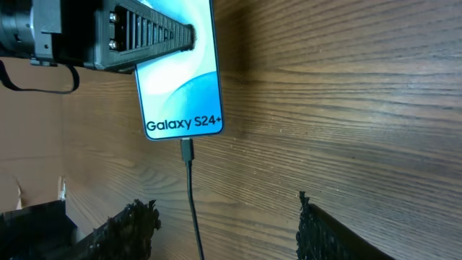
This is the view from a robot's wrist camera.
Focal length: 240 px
**Question:** Robot, how far forward along the gripper's axis is the phone seen at (178, 84) from your fingertips?
**Answer:** Roughly 0.134 metres

**Question:** L/R offset to the phone seen at (178, 84) from the tips?
**Answer:** Left 0.046 metres

**Question:** How much should the hand move up or down, in its own frame, to line up with the phone seen at (178, 84)?
**Answer:** Up 0.021 metres

